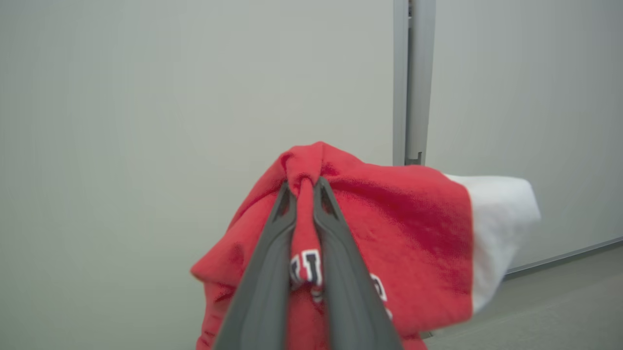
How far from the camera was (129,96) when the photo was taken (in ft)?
1.22

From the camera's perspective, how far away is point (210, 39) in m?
0.37

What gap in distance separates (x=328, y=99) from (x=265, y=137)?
0.447 feet

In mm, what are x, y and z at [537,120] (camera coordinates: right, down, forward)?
(529, -153, 537)

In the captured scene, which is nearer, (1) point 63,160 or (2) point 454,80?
(1) point 63,160

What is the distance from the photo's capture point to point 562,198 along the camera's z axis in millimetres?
647

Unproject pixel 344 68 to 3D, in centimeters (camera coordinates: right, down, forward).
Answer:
(5.6, -21.0, 42.1)

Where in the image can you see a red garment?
[399,234]

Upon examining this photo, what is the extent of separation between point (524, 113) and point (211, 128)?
2.229ft

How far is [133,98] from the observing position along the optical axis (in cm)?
37.6

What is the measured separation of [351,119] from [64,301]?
0.74m

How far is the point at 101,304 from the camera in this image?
50.9 centimetres

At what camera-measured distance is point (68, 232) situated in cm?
43.5

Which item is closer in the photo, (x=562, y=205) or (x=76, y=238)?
(x=76, y=238)

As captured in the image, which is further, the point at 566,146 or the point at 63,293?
the point at 566,146

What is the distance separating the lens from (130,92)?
371mm

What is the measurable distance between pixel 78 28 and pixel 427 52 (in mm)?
583

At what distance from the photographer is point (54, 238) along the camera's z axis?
43.3 cm
